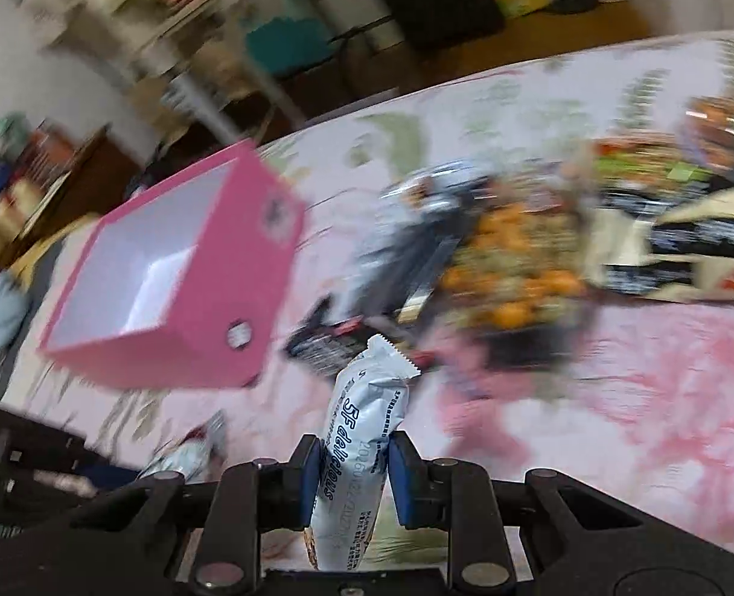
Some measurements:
* **farther from lens, point (29, 123) or point (21, 409):** point (29, 123)
* **farther from lens, point (83, 526) or point (676, 225):** point (676, 225)
* **farther from lens, point (180, 4) or point (568, 417):** point (180, 4)
* **distance camera to point (312, 204) (inches):** 17.8
